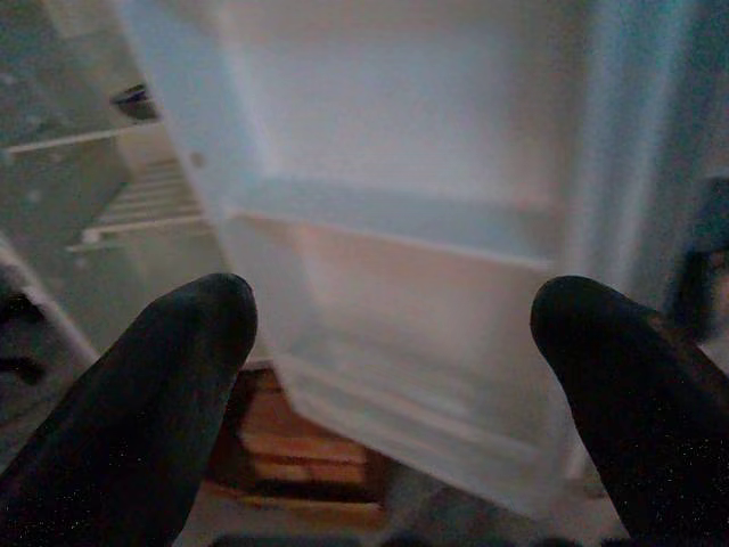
depth reading for the door shelves at (388, 223): 38.1 cm
the spot at pixel (60, 243) range from camera: 73.7 cm
depth to the spot at pixel (227, 499): 87.1 cm
